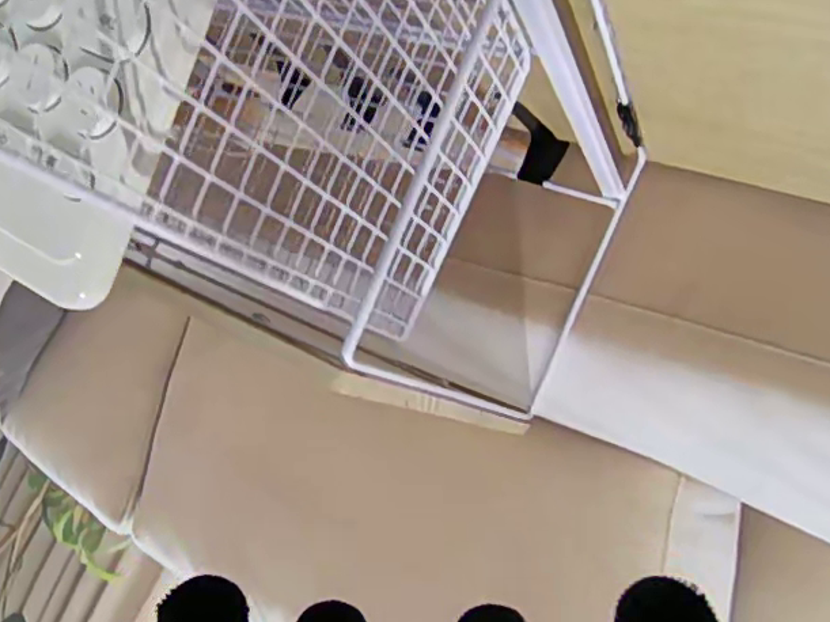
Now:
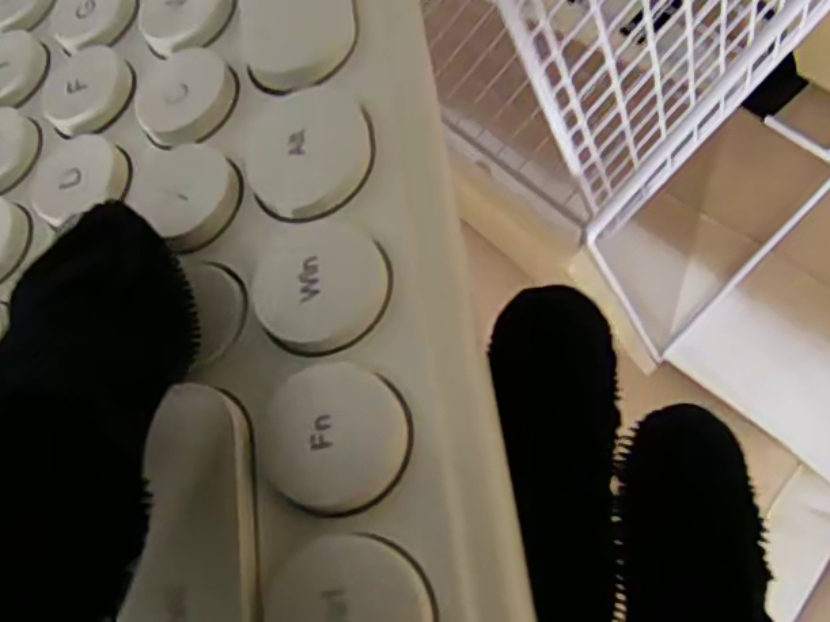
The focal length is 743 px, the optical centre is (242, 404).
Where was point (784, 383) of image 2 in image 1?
[640, 405]
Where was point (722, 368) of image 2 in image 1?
[581, 408]
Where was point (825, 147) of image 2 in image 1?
[597, 194]
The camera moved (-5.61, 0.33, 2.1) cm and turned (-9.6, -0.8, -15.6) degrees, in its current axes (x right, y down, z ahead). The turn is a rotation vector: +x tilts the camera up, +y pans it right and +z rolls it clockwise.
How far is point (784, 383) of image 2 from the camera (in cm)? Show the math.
Match in image 1: (640, 405)
Lens distortion: small
Corrected for the turn = (640, 405) rotated by (9.6, 0.8, 15.6) degrees = (656, 391)
Parallax in x = 656 - 784 = -128 px
Pixels from centre = 656 - 242 = 414 px
Depth = (focal length * move right - pixels from centre * move ahead) / parallax = (743 * (-5.61) - 414 * 2.1) / (-128) = (-4168.23 - 869.4) / (-128) = -5037.63 / (-128) = 39.4 cm
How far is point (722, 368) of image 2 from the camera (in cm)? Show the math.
Match in image 1: (581, 408)
Lens distortion: small
Corrected for the turn = (581, 408) rotated by (9.6, 0.8, 15.6) degrees = (598, 378)
Parallax in x = 598 - 722 = -124 px
Pixels from centre = 598 - 242 = 356 px
Depth = (focal length * move right - pixels from centre * move ahead) / parallax = (743 * (-5.61) - 356 * 2.1) / (-124) = (-4168.23 - 747.6) / (-124) = -4915.83 / (-124) = 39.6 cm
